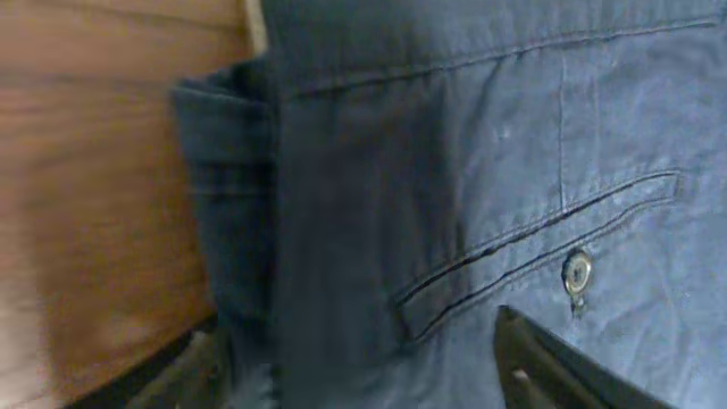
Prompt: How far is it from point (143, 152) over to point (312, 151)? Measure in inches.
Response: Close to 1.6 inches.

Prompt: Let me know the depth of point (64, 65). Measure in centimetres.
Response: Estimated at 8.1 centimetres.

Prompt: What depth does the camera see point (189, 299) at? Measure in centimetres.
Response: Point (189, 299) sits about 9.6 centimetres away.

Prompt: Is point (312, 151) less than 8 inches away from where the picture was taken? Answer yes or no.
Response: yes

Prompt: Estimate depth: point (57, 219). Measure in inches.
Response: Roughly 3.2 inches.

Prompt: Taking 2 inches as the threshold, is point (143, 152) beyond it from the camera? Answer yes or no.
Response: yes

